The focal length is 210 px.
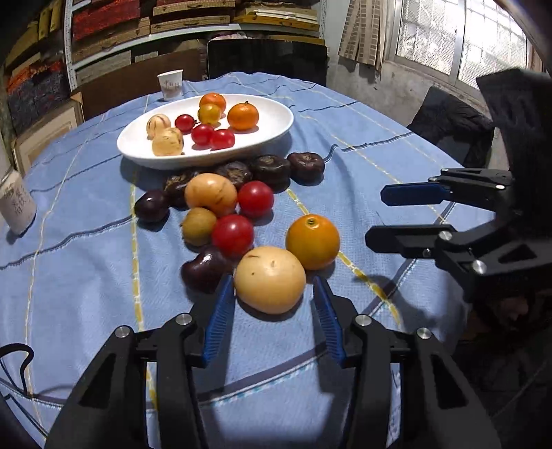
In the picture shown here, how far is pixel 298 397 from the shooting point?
8.8 centimetres

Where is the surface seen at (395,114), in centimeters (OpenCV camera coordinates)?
(88.6, -81.8, 119.3)

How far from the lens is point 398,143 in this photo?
1.063ft

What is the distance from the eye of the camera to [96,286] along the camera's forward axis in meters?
0.124

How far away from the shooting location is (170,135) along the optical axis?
0.199 meters

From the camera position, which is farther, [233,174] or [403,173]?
[403,173]

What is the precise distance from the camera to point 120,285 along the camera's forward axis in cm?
12.9

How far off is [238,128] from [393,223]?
0.237 meters

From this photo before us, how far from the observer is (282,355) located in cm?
10.7

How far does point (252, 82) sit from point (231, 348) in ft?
2.363

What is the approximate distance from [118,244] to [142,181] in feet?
0.300

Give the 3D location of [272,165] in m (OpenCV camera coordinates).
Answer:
(0.000, -0.061, 0.202)

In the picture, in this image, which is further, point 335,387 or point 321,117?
point 321,117

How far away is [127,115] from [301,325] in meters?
0.615

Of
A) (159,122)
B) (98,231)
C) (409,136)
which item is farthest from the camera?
(409,136)

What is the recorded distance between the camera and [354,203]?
0.199 m

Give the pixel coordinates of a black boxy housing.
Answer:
(520, 114)

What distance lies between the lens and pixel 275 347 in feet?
0.364
